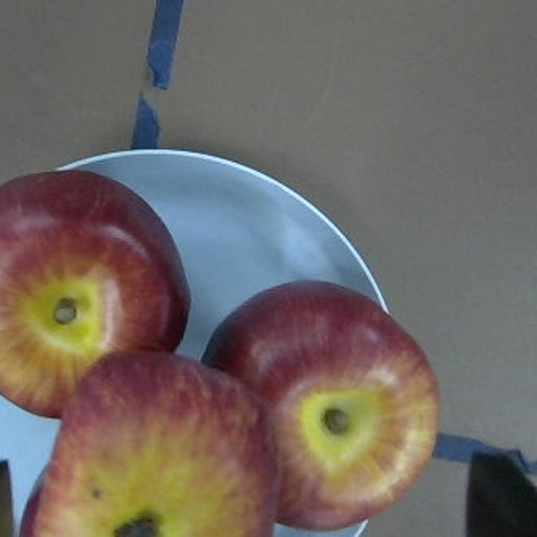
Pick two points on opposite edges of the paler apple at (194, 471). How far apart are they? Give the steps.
Real span ≈ 5.4 cm
Opposite edges: (45, 471), (278, 471)
Apparent span = 278 - 45 = 233 px
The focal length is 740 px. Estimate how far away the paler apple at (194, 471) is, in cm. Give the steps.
Distance = focal length * real span / apparent span = 740 * 5.4 / 233 = 17.2 cm
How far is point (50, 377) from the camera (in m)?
0.218
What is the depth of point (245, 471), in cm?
16.9
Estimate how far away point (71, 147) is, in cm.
28.3
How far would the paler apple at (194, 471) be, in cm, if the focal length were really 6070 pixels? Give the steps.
Distance = focal length * real span / apparent span = 6070 * 5.4 / 233 = 140.7 cm
